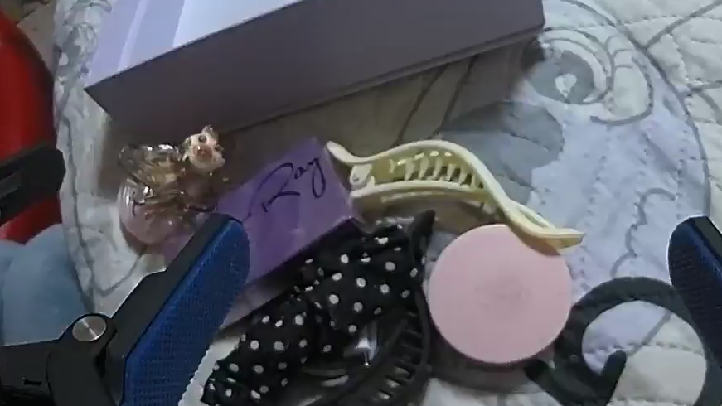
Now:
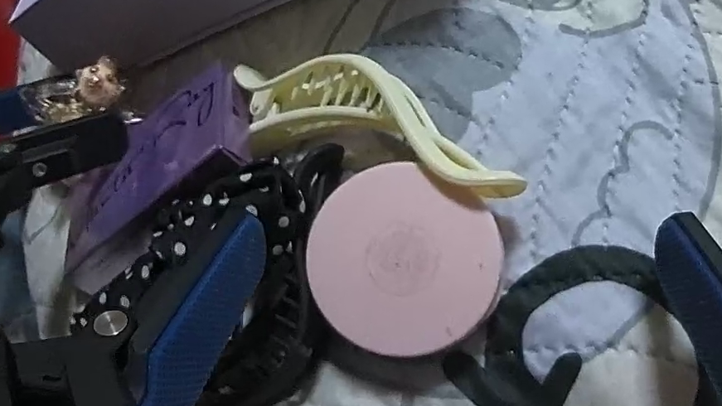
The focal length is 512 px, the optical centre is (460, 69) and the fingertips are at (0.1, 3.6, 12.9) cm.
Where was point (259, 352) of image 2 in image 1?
[389, 374]
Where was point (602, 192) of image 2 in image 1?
[628, 240]
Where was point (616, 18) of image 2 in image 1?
[630, 110]
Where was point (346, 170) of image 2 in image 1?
[437, 229]
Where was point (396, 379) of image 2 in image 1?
[491, 385]
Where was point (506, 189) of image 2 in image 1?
[569, 240]
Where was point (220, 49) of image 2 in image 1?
[304, 125]
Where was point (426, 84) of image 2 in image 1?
[494, 162]
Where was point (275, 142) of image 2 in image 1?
[371, 207]
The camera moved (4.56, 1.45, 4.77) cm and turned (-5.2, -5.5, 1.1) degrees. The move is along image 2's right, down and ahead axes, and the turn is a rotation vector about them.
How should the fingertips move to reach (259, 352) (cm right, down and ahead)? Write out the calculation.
In image 1: (389, 374)
Lens distortion: too large to triangulate
Depth ~ 11.2 cm
Right of the camera ~ -5.3 cm
Down from the camera ~ 7.4 cm
Offset = (right, down, depth) - fingertips = (-5.3, 7.4, 11.2) - (0.1, 3.6, 12.9) = (-5.4, 3.8, -1.7) cm
Is that point where the fingertips would close? no
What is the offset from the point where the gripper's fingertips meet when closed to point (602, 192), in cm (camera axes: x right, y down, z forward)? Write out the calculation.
In image 1: (628, 240)
Lens distortion: too large to triangulate
Depth ~ 13.6 cm
Right of the camera ~ 3.9 cm
Down from the camera ~ 3.4 cm
Offset = (right, down, depth) - fingertips = (3.9, 3.4, 13.6) - (0.1, 3.6, 12.9) = (3.8, -0.2, 0.7) cm
Is that point where the fingertips would close? maybe
